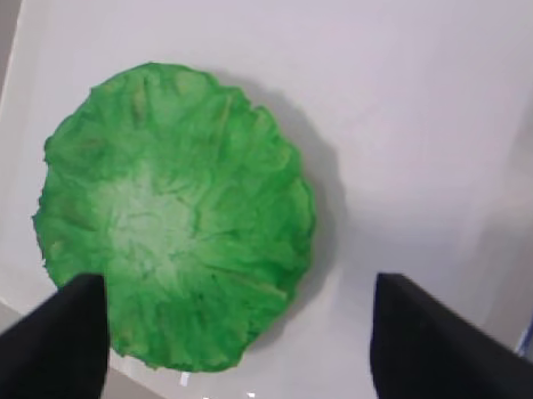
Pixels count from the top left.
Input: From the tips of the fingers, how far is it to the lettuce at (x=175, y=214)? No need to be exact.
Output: 9 centimeters.
